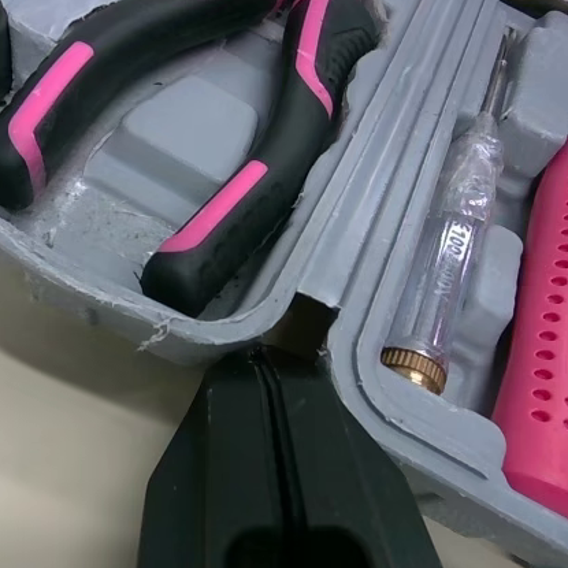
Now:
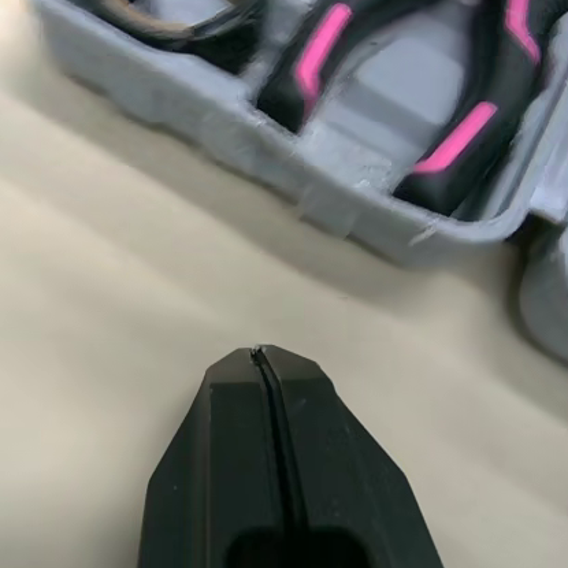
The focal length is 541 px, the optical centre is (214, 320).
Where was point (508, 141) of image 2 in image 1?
[290, 204]
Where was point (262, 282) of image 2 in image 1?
out of view
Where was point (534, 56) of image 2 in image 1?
[325, 104]
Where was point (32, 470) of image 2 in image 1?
out of view
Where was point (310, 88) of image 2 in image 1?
[28, 149]
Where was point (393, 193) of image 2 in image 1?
[141, 276]
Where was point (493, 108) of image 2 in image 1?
[263, 169]
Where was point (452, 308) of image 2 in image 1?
hidden
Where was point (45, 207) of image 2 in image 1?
out of view
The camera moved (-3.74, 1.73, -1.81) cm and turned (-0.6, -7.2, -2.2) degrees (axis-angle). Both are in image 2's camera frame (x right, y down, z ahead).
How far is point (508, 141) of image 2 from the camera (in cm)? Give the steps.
In image 1: (290, 204)
Lens distortion: small
Corrected for the turn = (290, 204) rotated by (0.6, 7.2, 2.2) degrees = (366, 199)
Disparity in x = 366 - 508 = -142 px
Pixels from centre = 366 - 214 = 152 px
Depth = (focal length * move right - pixels from centre * move ahead) / disparity = (541 * (-3.74) - 152 * (-1.81)) / (-142) = (-2023.34 - (-275.12)) / (-142) = -1748.22 / (-142) = 12.3 cm
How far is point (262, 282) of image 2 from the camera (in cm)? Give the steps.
In image 1: out of view, so can't triangulate
Estimated depth ~ 10.8 cm
